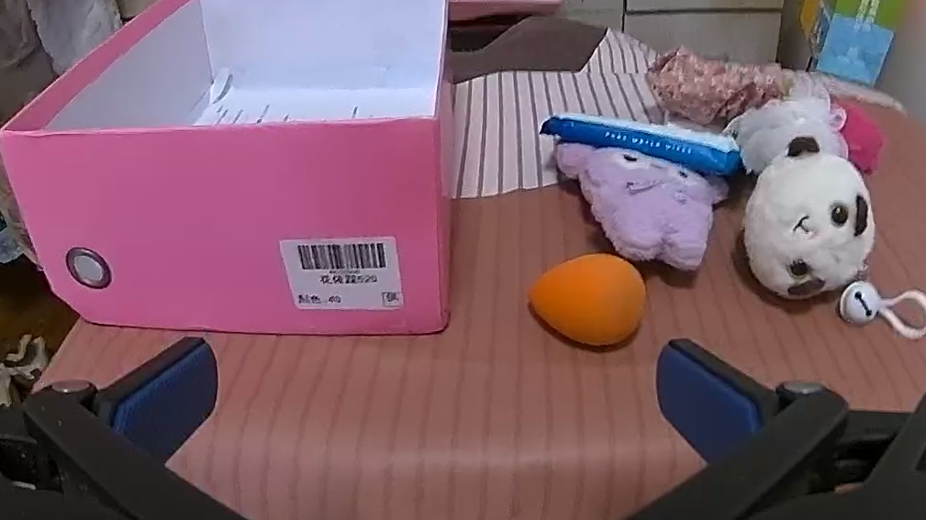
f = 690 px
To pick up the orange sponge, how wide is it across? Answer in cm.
5.2
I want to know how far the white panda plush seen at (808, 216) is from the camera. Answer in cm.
28.1
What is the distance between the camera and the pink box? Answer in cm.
26.3
